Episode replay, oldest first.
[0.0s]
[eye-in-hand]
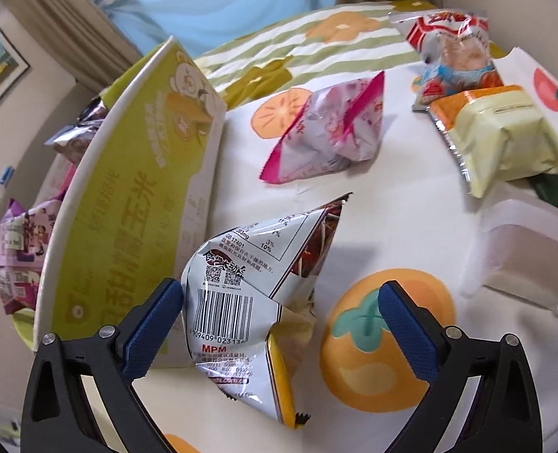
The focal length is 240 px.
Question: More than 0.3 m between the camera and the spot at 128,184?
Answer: no

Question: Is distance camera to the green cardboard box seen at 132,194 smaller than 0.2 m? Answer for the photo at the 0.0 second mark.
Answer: yes

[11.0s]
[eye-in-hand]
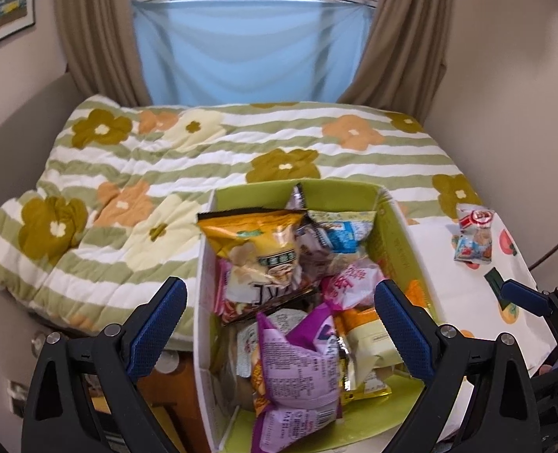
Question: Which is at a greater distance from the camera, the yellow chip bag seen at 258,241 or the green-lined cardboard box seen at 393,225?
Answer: the green-lined cardboard box

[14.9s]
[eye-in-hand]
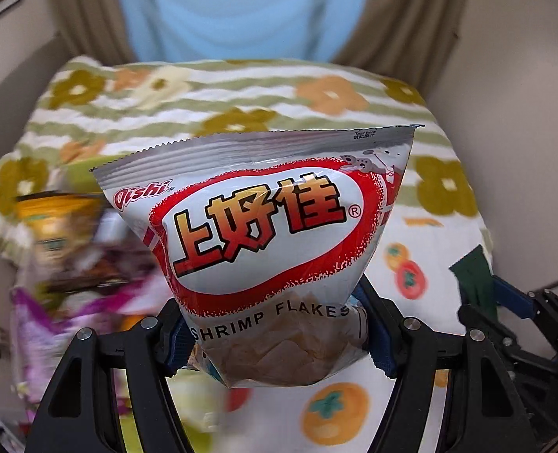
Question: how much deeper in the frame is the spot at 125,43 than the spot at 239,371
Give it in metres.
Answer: about 0.763 m

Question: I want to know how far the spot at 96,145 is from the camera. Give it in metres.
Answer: about 0.701 m

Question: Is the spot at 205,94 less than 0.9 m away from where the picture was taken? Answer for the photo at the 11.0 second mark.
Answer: no

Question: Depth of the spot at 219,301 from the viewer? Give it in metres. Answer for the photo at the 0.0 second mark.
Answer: about 0.098 m

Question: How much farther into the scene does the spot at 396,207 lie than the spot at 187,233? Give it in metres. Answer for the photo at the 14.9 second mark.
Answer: about 0.566 m

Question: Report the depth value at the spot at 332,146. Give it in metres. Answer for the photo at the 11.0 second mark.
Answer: about 0.981 m

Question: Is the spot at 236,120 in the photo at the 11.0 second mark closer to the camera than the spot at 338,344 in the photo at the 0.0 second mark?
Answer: no

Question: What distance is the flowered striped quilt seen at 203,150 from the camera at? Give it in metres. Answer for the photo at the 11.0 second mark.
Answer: about 0.933 m

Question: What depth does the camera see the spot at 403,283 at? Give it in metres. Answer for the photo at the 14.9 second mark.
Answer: about 0.342 m

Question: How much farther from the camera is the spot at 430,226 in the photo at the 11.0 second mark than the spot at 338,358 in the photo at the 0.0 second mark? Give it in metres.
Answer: 0.345 m

